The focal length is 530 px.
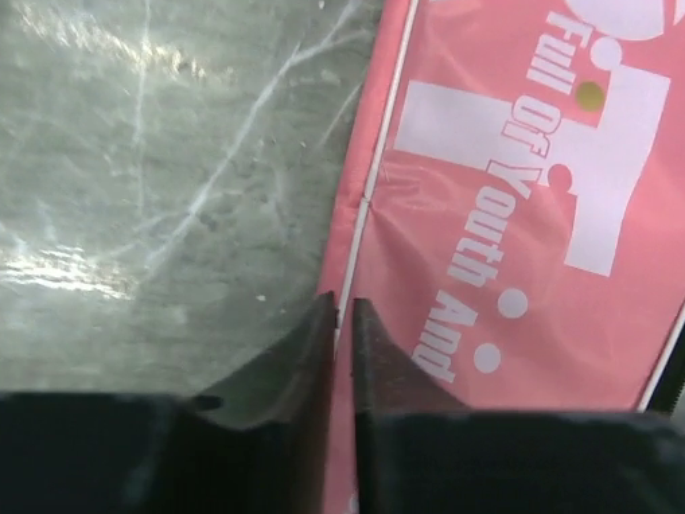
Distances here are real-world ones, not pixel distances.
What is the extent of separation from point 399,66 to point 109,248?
0.136m

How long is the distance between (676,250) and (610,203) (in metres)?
0.037

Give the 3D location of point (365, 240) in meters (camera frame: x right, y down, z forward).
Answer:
(0.009, -0.007, 0.213)

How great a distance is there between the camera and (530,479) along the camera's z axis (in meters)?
0.031

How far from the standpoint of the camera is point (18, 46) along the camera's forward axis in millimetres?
194

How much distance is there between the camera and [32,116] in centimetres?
19.9

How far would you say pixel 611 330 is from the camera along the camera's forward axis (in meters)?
0.217

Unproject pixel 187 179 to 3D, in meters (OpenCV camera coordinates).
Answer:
(-0.063, -0.032, 0.216)

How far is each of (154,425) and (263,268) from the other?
19.6 cm

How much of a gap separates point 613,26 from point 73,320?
0.247 metres

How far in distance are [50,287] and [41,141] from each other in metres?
0.056

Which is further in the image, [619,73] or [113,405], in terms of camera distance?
[619,73]

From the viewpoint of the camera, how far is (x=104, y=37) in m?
0.200

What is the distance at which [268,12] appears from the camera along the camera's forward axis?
21.2 centimetres

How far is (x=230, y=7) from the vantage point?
20.9 centimetres

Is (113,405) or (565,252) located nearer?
(113,405)

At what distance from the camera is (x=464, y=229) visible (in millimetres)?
211

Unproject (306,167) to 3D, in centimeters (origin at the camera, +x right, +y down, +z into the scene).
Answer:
(-1.5, -3.8, 22.6)

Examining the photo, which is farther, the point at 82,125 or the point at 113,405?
the point at 82,125

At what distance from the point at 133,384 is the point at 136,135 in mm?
102

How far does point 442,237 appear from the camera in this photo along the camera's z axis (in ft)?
0.693
